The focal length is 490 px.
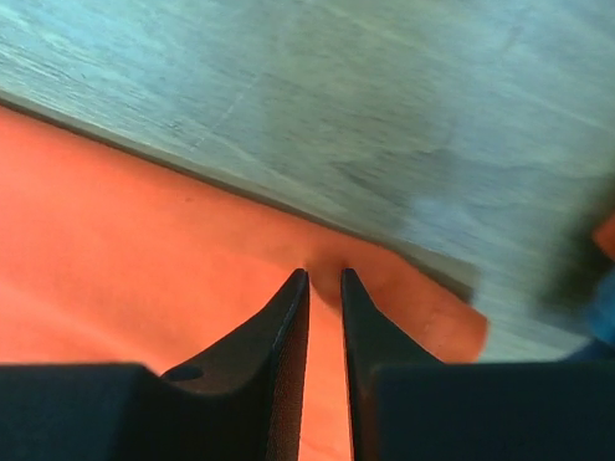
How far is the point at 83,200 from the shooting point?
154mm

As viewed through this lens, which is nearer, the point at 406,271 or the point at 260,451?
the point at 260,451

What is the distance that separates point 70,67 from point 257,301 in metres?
0.088

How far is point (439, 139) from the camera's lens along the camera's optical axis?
13.1 centimetres

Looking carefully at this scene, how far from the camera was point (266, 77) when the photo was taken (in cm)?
12.6

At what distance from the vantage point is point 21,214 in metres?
0.160

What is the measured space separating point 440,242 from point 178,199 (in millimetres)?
81

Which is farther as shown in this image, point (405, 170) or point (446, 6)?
point (405, 170)

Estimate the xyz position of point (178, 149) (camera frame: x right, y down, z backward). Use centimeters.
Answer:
(-3.6, -2.3, -14.1)

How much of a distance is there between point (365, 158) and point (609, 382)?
108 mm

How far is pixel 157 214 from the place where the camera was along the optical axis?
15.4 cm

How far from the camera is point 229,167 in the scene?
0.468 ft

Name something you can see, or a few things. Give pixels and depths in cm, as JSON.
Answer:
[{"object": "orange t-shirt", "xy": [92, 226], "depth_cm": 16.0}]

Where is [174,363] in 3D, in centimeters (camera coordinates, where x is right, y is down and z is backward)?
(-4.8, 4.8, -18.3)

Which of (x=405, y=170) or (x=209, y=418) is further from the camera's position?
(x=405, y=170)

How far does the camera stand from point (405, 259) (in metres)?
0.154

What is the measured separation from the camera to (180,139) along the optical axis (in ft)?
0.456

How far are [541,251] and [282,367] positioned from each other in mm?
97
